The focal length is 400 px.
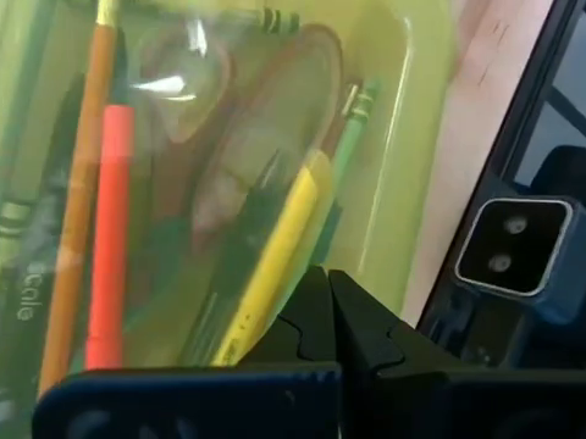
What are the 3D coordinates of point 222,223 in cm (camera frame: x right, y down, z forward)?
(-2.8, 0.2, 15.6)

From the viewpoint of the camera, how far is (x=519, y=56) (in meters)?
0.21

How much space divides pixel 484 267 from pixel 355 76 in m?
0.10

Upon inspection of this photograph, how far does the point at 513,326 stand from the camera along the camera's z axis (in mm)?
161

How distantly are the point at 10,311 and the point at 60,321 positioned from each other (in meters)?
0.01

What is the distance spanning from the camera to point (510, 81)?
21.2 centimetres

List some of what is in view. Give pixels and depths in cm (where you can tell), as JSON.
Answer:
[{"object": "red-pink pen", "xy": [114, 244]}, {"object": "yellow pen", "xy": [285, 244]}, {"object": "orange pencil", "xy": [82, 183], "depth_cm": 13.5}, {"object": "green pencil", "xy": [350, 116], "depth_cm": 17.4}]

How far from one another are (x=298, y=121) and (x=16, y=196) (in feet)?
0.35

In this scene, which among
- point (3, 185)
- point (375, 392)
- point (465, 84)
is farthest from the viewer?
point (465, 84)

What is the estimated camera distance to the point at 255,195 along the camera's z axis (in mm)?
160

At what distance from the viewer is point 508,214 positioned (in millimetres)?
177

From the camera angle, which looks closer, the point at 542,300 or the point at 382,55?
the point at 542,300

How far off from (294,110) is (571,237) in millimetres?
122

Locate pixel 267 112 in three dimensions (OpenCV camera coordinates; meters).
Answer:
(-0.010, -0.044, 0.164)

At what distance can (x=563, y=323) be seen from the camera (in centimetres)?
15.8

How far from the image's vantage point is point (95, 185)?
0.14m

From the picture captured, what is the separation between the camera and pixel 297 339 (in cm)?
6.7

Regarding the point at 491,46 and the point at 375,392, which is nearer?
the point at 375,392
